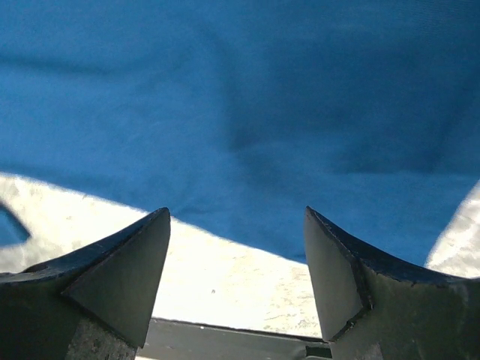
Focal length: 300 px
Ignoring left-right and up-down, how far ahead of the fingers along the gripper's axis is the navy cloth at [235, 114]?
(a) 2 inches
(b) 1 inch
(a) 2 inches

